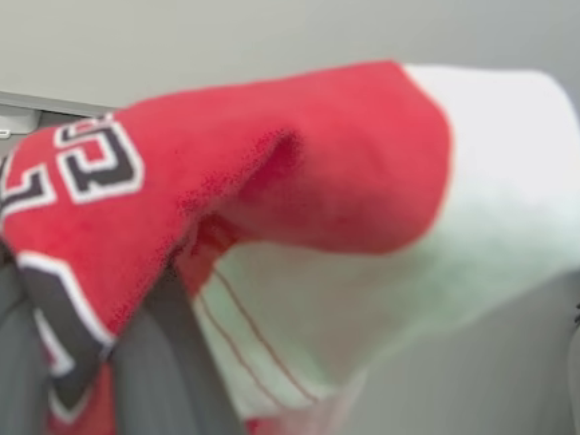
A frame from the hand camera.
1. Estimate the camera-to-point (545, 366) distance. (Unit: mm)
723
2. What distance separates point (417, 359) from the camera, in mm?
704
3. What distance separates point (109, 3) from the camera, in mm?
700
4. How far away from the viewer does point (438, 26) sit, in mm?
697
